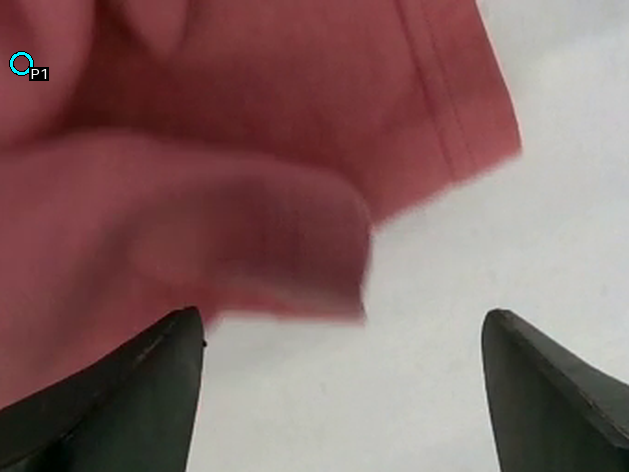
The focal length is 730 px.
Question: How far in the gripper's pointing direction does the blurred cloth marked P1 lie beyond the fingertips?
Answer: 3.2 cm

